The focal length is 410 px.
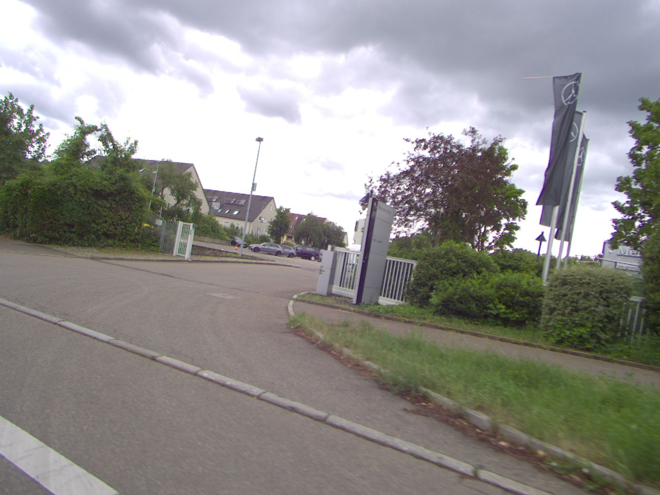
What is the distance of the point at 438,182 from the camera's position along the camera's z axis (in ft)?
41.2

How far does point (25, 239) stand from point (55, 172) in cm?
352

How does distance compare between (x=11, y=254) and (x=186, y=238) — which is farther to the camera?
(x=186, y=238)

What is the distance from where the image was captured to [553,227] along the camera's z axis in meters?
13.6

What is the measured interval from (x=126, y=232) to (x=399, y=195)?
15.8 m

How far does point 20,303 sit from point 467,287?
998 cm

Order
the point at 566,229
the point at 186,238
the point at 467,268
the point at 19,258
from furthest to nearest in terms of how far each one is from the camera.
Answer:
the point at 186,238 > the point at 566,229 > the point at 19,258 > the point at 467,268

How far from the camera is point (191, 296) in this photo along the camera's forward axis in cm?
1038

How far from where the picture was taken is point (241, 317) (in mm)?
8412

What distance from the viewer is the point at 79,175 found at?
19966mm

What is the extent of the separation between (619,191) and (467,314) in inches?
371

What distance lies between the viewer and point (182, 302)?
9229mm

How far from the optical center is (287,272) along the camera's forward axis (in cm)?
2321

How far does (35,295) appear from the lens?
7825 millimetres

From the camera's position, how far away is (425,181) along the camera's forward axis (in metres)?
14.3

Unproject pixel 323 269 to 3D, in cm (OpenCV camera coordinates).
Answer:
(-24, 75, 1435)

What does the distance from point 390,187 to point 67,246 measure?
631 inches

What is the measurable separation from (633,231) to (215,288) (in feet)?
50.4

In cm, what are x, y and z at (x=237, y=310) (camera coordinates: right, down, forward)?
(-212, 140, 915)

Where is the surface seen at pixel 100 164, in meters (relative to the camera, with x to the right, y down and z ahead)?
(-12.42, -4.32, 21.50)

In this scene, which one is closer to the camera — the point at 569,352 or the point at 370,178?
the point at 569,352

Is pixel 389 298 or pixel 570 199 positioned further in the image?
pixel 570 199

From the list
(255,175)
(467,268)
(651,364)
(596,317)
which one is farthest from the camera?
(255,175)
